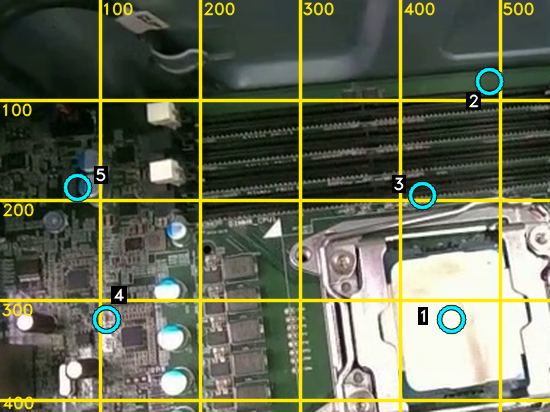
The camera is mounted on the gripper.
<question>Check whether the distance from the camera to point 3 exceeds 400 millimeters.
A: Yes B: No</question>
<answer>B: No</answer>
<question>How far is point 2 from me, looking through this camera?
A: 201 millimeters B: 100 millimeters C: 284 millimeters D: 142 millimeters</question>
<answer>A: 201 millimeters</answer>
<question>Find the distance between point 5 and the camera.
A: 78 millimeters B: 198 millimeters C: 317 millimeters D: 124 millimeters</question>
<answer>B: 198 millimeters</answer>
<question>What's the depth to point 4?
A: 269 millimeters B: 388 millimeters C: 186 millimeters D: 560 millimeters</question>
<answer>C: 186 millimeters</answer>
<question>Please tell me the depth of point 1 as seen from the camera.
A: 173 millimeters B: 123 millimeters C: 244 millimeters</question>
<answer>A: 173 millimeters</answer>
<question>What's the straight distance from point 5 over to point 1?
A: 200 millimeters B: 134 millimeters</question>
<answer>B: 134 millimeters</answer>
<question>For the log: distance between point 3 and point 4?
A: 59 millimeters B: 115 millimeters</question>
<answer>B: 115 millimeters</answer>
